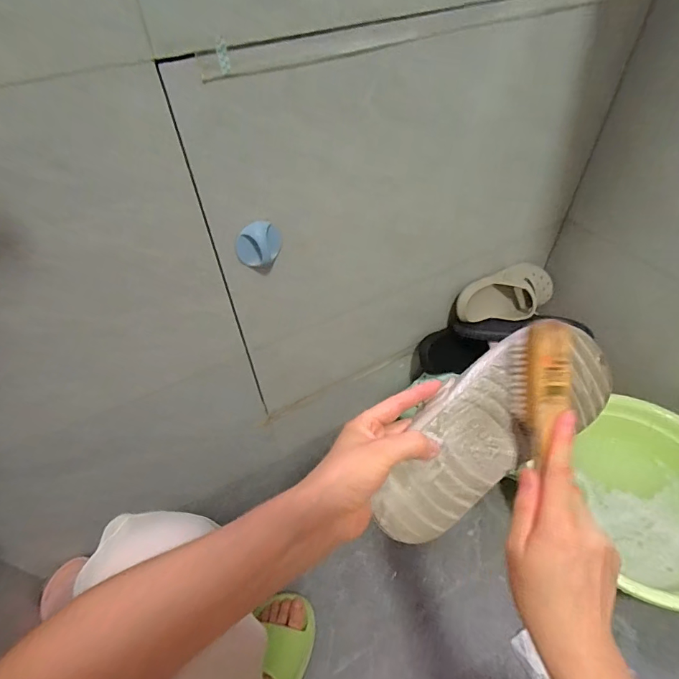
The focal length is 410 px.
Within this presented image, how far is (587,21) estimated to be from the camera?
570mm

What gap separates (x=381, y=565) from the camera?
0.762 m

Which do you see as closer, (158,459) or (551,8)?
(551,8)

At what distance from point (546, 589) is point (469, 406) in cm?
13.6

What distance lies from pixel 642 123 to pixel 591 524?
694mm

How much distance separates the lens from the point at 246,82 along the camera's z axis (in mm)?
404

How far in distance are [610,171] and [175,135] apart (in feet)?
2.463

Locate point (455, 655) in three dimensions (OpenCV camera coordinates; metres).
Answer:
(0.185, 0.504, 0.654)

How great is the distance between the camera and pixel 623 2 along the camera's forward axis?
57.8cm

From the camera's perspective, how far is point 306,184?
1.702 feet

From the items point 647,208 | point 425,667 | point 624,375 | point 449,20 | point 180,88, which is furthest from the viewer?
point 624,375

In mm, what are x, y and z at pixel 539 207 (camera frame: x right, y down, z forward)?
(396, -261, 813)

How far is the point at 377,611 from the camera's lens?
0.704m

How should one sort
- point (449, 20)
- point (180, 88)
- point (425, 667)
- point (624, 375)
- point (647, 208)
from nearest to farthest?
point (180, 88) < point (449, 20) < point (425, 667) < point (647, 208) < point (624, 375)

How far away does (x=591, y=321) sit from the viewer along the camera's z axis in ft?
2.919

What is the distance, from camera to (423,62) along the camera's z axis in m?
0.486

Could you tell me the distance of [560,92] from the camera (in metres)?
0.638

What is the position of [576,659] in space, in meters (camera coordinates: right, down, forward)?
(0.156, 0.211, 0.271)

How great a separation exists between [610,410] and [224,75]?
889mm

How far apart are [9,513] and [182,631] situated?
1.749 ft

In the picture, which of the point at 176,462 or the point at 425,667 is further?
the point at 176,462

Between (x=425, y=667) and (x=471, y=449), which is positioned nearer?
(x=471, y=449)

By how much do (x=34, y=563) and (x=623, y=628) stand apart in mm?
970
